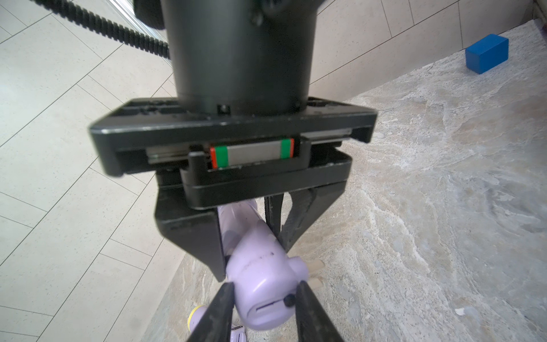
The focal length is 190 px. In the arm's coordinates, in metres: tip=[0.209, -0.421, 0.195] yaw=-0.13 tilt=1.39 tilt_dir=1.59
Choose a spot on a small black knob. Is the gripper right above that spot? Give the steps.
Small black knob: pixel (288, 301)
Spot straight below the gripper: (266, 287)
Offset right in the image: about 0.002 m
Offset up in the image: about -0.003 m
Image right, in the arm's axes = (cos(yaw), sin(yaw)) = (cos(-0.13), sin(-0.13)) = (0.992, -0.130)
Image up, in the arm's axes = (-sin(yaw), cos(yaw)) = (0.130, 0.992)
Move = offset right * image right + offset up * image up = 0.002 * (0.992, -0.130) + (-0.003) * (0.130, 0.992) = (0.002, -0.003) m
Goal = tip + move = (0.209, -0.421) + (0.002, -0.003) = (0.211, -0.424) m
Distance to move = sqrt(0.002^2 + (-0.003)^2) = 0.004 m
Lined up (within 0.02 m)? 0.004 < 0.02, so yes
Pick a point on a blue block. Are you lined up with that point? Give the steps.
Blue block: pixel (486, 53)
Spot straight below the gripper: (266, 287)
Offset right in the image: about 0.261 m
Offset up in the image: about 0.260 m
Image right, in the arm's axes = (cos(yaw), sin(yaw)) = (cos(-0.13), sin(-0.13)) = (0.992, -0.130)
Image up, in the arm's axes = (-sin(yaw), cos(yaw)) = (0.130, 0.992)
Move = offset right * image right + offset up * image up = 0.261 * (0.992, -0.130) + 0.260 * (0.130, 0.992) = (0.293, 0.224) m
Goal = tip + move = (0.209, -0.421) + (0.293, 0.224) = (0.502, -0.197) m
Distance to move = sqrt(0.293^2 + 0.224^2) = 0.369 m
Lined up (within 0.02 m)? 0.369 >= 0.02, so no
